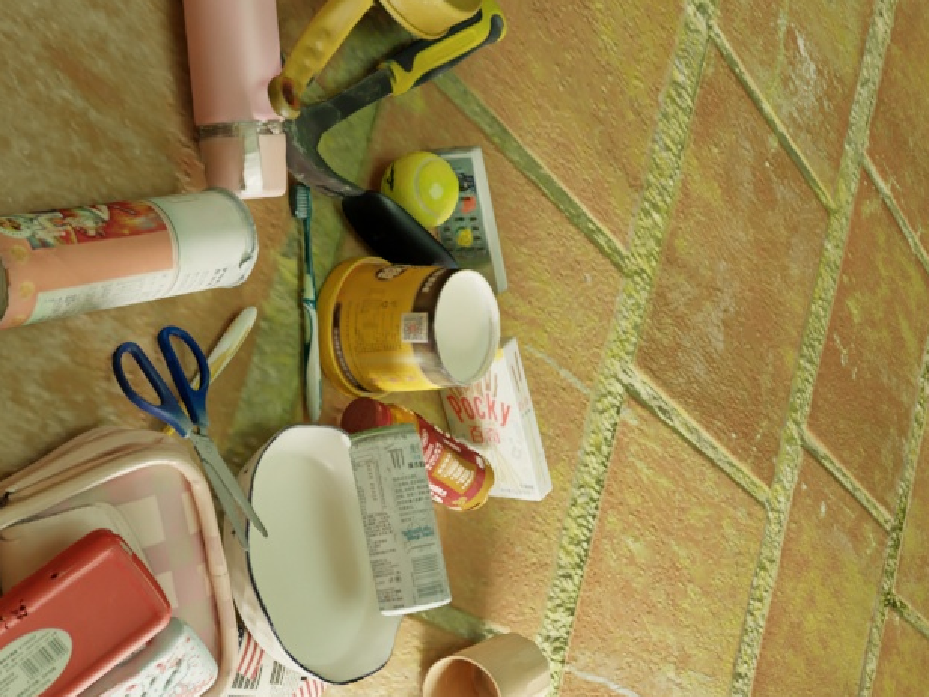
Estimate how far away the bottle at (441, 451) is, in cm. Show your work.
Edge pixels: (346, 406), (488, 498)
True size across the line of sight ~ 14.6 cm
Size in pixels = sqrt((488 - 346)**2 + (498 - 406)**2) = 169 px
Focal length ~ 1380 px
Distance = focal length * true size / size in pixels = 1380 * 14.6 / 169 = 119.2 cm
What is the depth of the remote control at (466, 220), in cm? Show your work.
Edge pixels: (467, 147), (494, 291)
True size across the line of sight ~ 13.0 cm
Size in pixels = sqrt((494 - 467)**2 + (291 - 147)**2) = 147 px
Distance = focal length * true size / size in pixels = 1380 * 13.0 / 147 = 122.0 cm
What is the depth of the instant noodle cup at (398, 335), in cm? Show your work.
Edge pixels: (318, 327), (500, 327)
True size across the line of sight ~ 14.9 cm
Size in pixels = 500 - 318 = 182 px
Distance = focal length * true size / size in pixels = 1380 * 14.9 / 182 = 113.0 cm
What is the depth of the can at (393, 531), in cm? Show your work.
Edge pixels: (381, 427), (415, 612)
True size across the line of sight ~ 14.9 cm
Size in pixels = sqrt((415 - 381)**2 + (612 - 427)**2) = 188 px
Distance = focal length * true size / size in pixels = 1380 * 14.9 / 188 = 109.4 cm
